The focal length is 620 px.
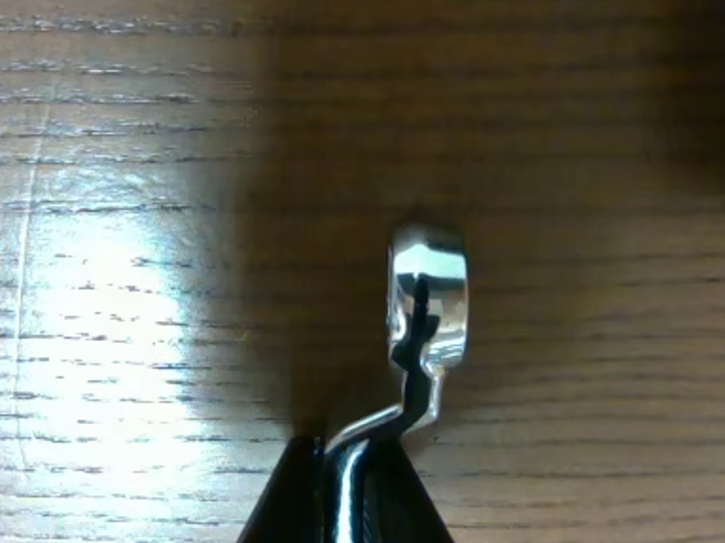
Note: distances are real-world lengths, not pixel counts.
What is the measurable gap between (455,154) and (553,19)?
0.063ft

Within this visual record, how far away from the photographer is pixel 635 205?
83mm

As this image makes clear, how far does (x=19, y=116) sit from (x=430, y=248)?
0.182 ft

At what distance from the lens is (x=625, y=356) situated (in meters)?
0.092

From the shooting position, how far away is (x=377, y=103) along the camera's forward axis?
0.076 meters

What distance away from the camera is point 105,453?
0.313ft

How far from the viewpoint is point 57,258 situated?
82 millimetres

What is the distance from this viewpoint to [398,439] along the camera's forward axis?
9.3 centimetres

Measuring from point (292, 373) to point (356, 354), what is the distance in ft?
0.033

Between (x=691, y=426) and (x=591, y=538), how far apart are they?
2.6 cm

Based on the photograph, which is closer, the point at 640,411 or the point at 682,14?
the point at 682,14

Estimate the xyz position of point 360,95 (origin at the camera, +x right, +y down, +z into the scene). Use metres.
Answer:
(0.000, -0.022, 0.076)

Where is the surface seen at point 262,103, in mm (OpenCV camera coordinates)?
(-13, -21, 76)

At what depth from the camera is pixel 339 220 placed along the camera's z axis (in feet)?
0.269

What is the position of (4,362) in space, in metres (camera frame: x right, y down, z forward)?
(-0.053, 0.014, 0.088)

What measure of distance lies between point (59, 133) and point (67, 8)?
1.5 centimetres

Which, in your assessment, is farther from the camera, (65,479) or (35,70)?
(65,479)

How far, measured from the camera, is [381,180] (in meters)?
0.080

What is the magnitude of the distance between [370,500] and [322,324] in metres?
0.026

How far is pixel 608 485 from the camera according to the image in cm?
10.1
